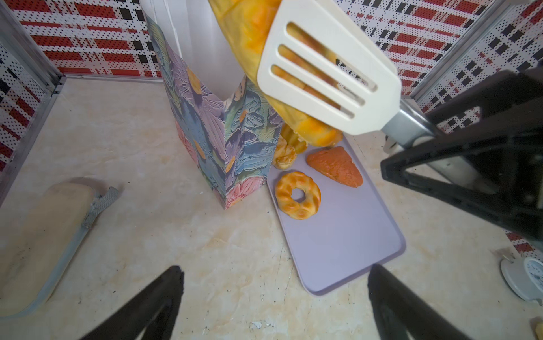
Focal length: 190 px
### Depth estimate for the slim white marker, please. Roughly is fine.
I'd need a view that shows the slim white marker, and this one doesn't.

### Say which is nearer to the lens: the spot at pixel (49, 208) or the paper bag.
In the depth comparison of the spot at pixel (49, 208) and the paper bag, the closer one is the paper bag.

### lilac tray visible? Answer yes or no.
Yes.

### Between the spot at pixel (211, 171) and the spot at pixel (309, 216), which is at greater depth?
As for the spot at pixel (211, 171) and the spot at pixel (309, 216), the farther away is the spot at pixel (309, 216).

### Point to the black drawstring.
I don't see the black drawstring anywhere in the frame.

